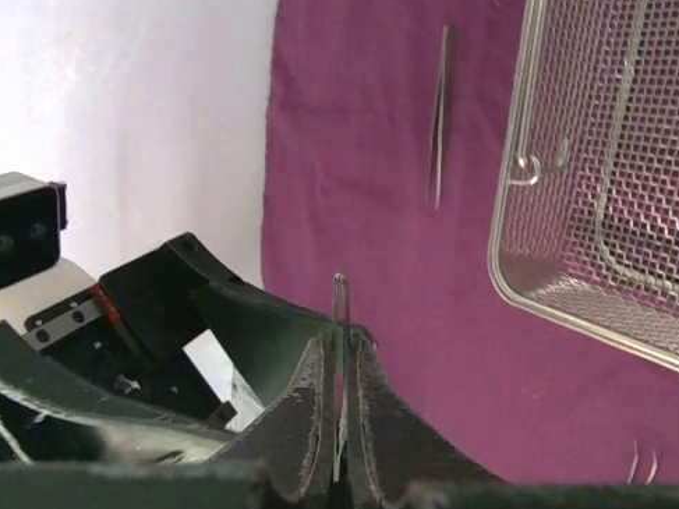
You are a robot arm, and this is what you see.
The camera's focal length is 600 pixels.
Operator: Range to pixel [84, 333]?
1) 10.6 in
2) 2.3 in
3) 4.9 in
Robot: 1)
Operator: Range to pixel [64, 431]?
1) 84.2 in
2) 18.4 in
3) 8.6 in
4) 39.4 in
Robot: 3)
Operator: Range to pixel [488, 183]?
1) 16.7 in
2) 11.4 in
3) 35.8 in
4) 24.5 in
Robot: 1)
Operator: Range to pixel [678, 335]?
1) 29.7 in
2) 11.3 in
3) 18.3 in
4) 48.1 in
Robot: 2)
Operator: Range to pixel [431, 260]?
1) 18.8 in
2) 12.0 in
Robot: 1)
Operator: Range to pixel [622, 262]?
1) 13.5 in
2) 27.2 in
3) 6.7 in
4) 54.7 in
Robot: 1)
